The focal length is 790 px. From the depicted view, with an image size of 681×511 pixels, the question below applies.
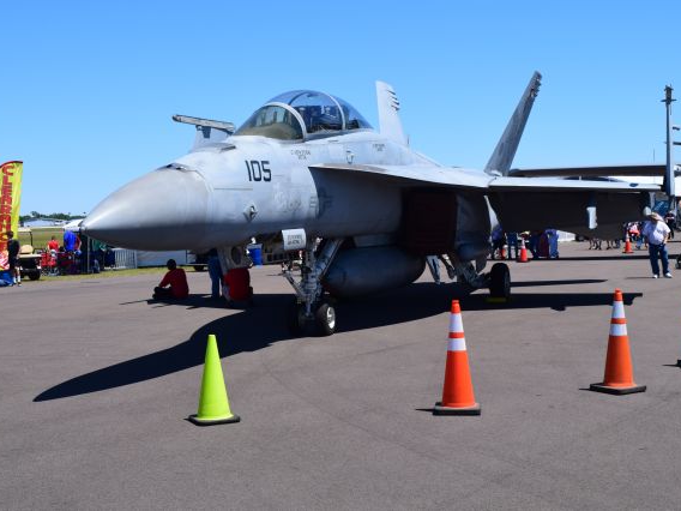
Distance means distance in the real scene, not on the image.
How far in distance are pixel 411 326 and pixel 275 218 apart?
3083 millimetres

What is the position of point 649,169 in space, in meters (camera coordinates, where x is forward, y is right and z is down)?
(30.22, 11.80, -3.28)

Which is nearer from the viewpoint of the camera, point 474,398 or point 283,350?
point 474,398

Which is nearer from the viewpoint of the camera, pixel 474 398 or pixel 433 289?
pixel 474 398

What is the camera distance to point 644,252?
34176 millimetres

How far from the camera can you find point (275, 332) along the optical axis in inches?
423

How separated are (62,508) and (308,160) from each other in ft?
19.7

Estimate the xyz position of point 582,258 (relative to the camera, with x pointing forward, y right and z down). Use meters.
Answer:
(29.20, 8.91, 0.11)

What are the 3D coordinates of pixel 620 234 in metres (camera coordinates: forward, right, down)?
(15.57, 5.51, -0.41)

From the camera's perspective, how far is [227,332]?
11.0 metres

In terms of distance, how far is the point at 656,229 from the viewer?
18.3 m

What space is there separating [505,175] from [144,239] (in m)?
11.1

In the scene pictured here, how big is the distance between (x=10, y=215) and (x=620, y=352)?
21.6m

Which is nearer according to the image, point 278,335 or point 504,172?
point 278,335

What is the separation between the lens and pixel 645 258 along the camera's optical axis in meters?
28.4

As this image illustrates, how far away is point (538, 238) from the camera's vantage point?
3139cm

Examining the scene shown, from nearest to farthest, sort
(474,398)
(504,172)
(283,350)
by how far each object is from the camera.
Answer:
(474,398)
(283,350)
(504,172)

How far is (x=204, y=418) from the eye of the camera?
590cm

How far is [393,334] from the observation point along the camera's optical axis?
10.4m

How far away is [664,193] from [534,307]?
4.08 m

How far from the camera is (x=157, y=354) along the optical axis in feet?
30.6

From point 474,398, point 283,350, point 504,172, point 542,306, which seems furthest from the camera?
point 504,172

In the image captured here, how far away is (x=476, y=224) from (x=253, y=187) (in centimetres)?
596
